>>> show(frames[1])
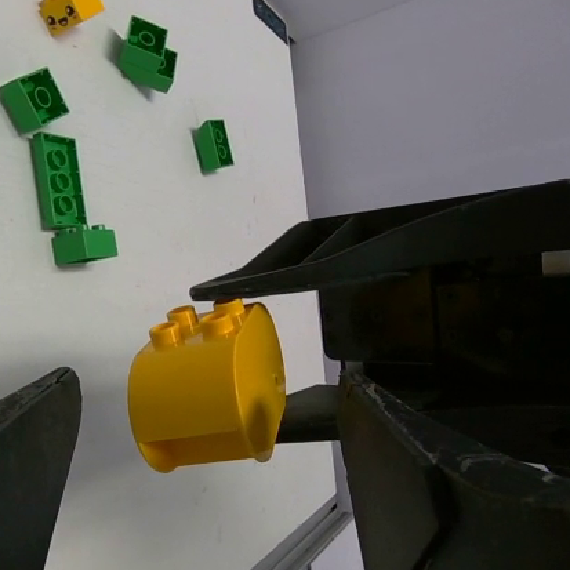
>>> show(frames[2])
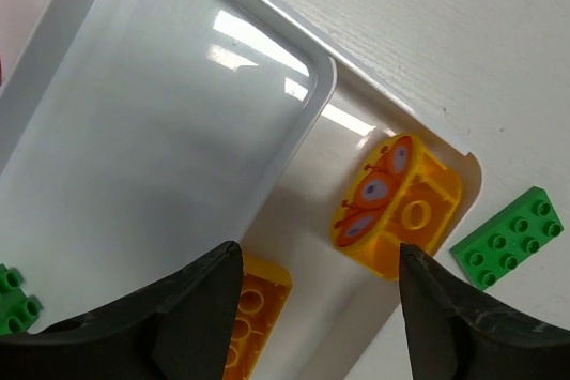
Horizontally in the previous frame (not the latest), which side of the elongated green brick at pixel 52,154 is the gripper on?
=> right
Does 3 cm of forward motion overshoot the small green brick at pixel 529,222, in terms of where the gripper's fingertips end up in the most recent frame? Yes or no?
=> no
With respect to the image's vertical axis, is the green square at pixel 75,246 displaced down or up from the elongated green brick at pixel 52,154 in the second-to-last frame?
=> down
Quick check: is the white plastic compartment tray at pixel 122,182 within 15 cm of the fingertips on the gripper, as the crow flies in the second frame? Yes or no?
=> yes
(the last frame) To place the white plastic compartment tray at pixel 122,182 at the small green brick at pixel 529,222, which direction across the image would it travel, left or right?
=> right
